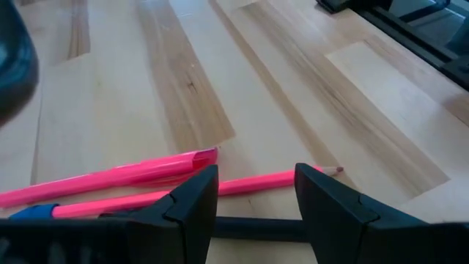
Input: Measured only along the gripper's pointing direction, how far away from the fingertips is the pink pencil at x=251, y=184? Reply in plain English.
Output: 1.3 cm in the pointing direction.
Input: whats the distance gripper tips -> the pink pen at x=166, y=171
Reply in plain English.
Output: Approximately 5.5 cm.
Input: Please report the up or down distance, in the wrist camera image, between the gripper's pointing line and the pink pencil at x=251, y=184. Reply in plain English.
Output: Should be 1.2 cm down.
Input: State the lateral offset of the pink pencil at x=251, y=184 with respect to the gripper tips. Reply in plain English.
Output: Just about 0.2 cm to the left.
